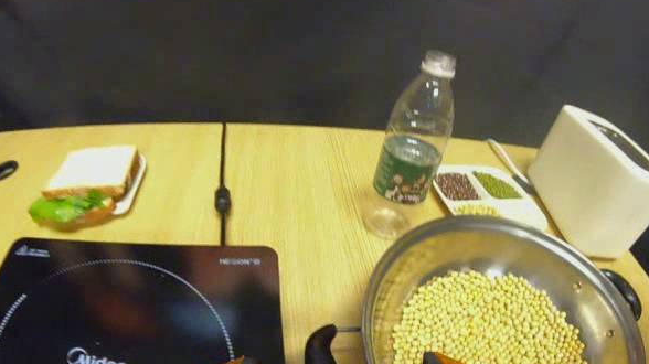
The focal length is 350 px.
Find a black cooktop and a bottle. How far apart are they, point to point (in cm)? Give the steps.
Black cooktop: pixel (108, 317), depth: about 21.3 cm
Bottle: pixel (423, 113), depth: about 31.2 cm
Difference in the image plane: about 32.2 cm
Depth difference = 31.2 - 21.3 = 9.9 cm
Distance = sqrt(difference in the image plane^2 + depth difference^2) = sqrt(32.2^2 + 9.9^2) = 33.7 cm
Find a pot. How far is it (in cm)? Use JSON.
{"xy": [487, 245], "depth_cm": 35.2}
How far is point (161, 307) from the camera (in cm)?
23.4
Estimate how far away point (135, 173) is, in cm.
41.1
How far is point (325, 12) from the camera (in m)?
0.460
